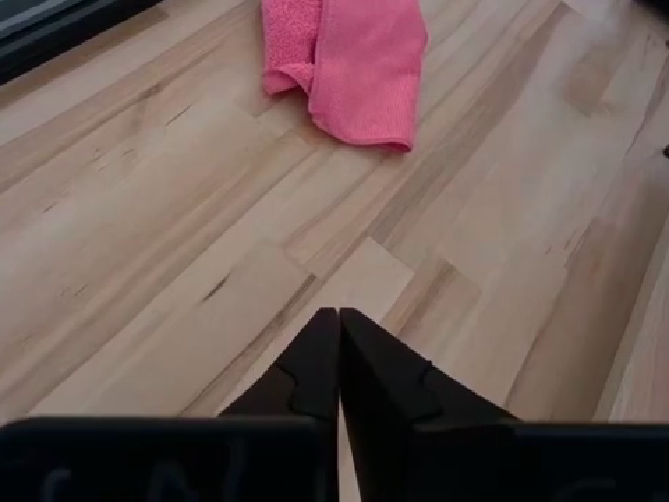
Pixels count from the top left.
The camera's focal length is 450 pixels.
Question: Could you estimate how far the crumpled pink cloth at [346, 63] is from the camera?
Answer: Maybe 354 millimeters.

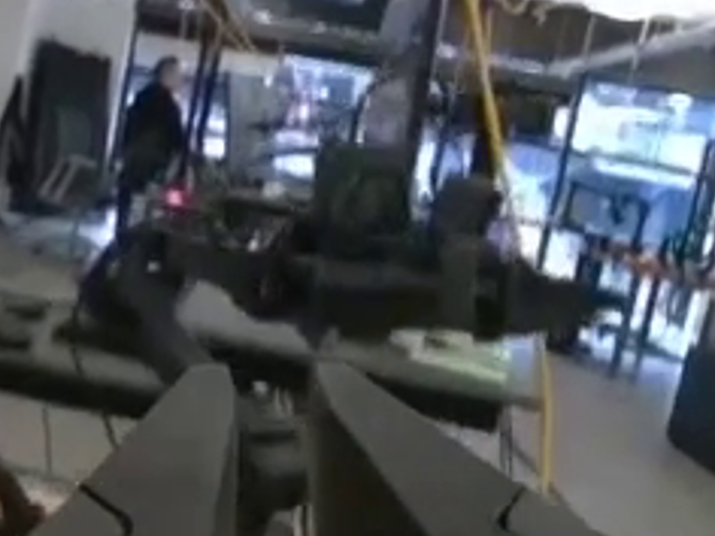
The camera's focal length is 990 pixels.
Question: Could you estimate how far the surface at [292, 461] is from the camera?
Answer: Maybe 792 millimeters.

